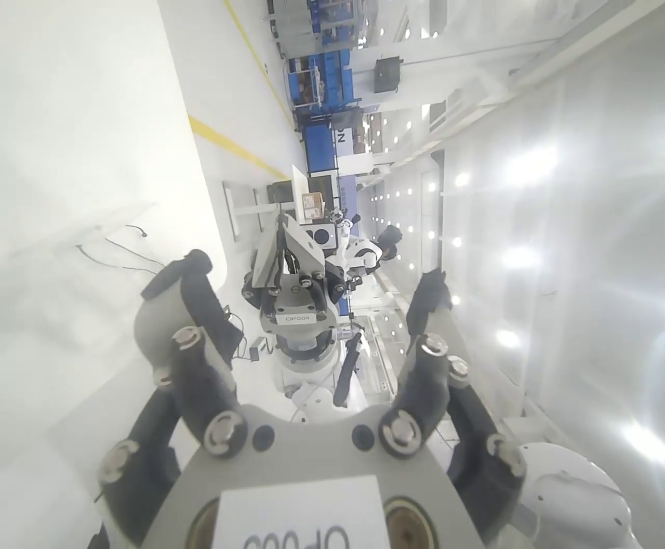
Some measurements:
### Farther one, point (462, 417) or point (245, 168)?
Point (245, 168).

### Please compute the straight-line distance between point (581, 210) and point (530, 345).
7.5 feet.

### Verify: point (486, 425) has smaller depth from the camera than point (530, 345).
Yes.

### How much farther than point (48, 122) is point (470, 92) from the camera?
14.0 feet.

### how far is it point (486, 425) to point (245, 168)
8.9 feet.

